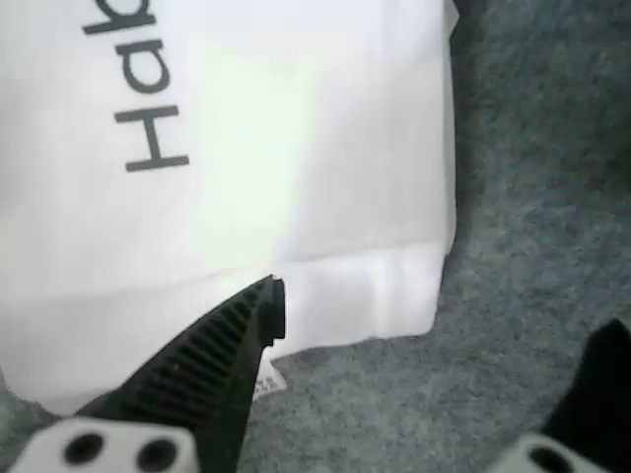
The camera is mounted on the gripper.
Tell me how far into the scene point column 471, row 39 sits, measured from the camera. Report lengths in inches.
4.9
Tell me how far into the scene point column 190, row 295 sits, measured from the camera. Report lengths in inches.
6.7
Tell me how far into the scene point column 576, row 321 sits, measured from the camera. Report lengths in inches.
6.5
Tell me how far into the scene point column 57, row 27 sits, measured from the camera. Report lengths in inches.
5.1
